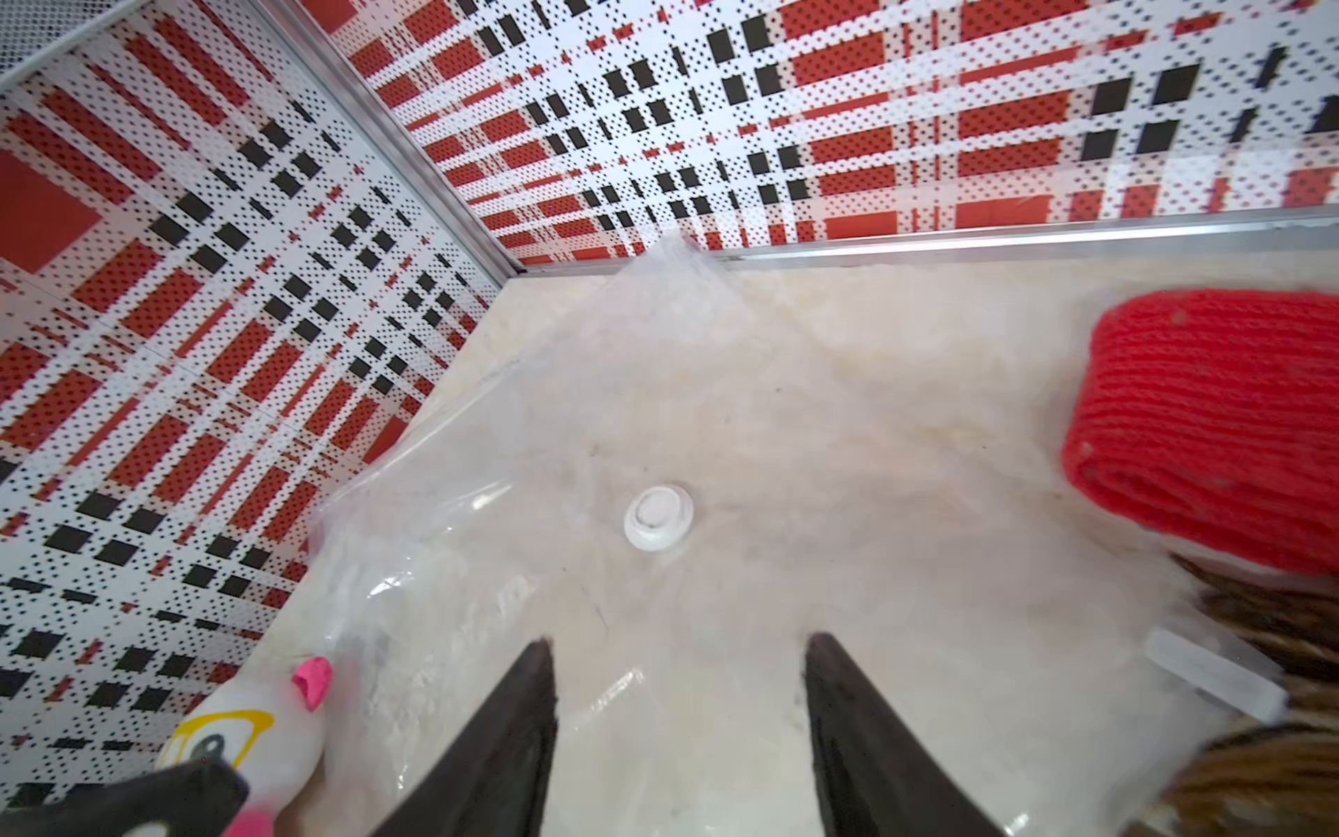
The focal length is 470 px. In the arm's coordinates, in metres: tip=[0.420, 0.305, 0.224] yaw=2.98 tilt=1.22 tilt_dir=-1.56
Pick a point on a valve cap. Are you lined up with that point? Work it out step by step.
Valve cap: at (657, 517)
Spot straight below the gripper: (842, 783)
Gap right in the picture ≈ -0.104 m
Gap up in the picture ≈ 0.160 m
Picture right, in the arm's axes = (cos(yaw), sin(yaw)) = (cos(2.98), sin(2.98)) = (-0.987, 0.161)
Picture up, in the arm's axes = (-sin(yaw), cos(yaw)) = (-0.161, -0.987)
Move = gap right × picture right + gap up × picture up = -0.104 × (-0.987, 0.161) + 0.160 × (-0.161, -0.987) = (0.077, -0.175) m
Target = tip + move = (0.420, 0.305) + (0.077, -0.175) = (0.497, 0.130) m
Distance to move = √(0.077² + (-0.175)²) = 0.191 m
Lined up (within 0.02 m)? 0.191 ≥ 0.02, so no
